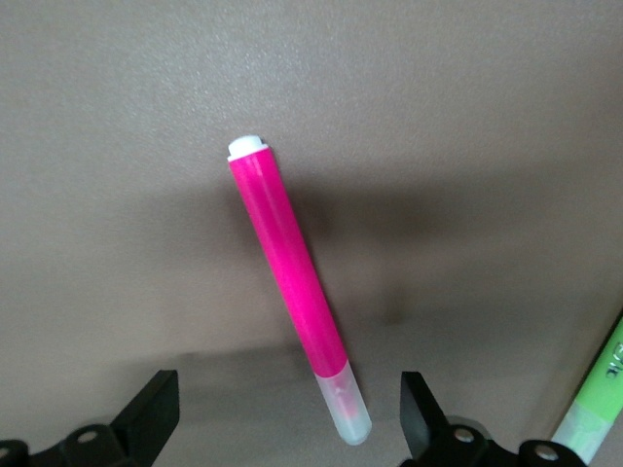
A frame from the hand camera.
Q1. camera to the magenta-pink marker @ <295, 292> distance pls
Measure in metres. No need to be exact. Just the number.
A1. 0.14

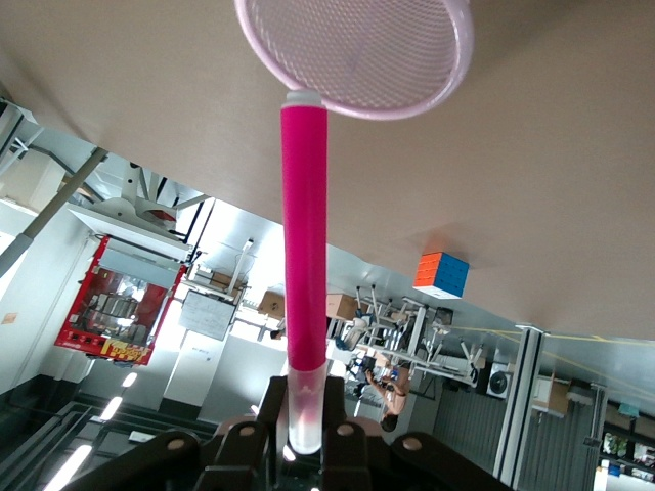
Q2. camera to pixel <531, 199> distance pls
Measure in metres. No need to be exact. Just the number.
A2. 0.40

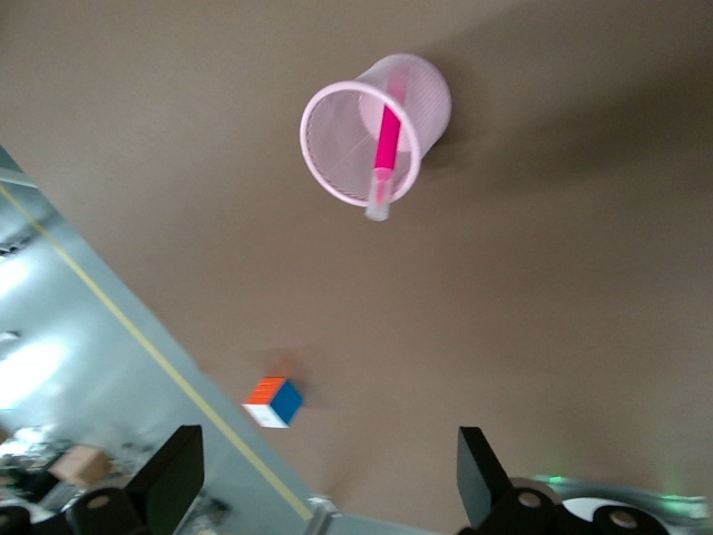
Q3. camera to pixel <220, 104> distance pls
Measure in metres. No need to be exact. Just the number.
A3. 0.42

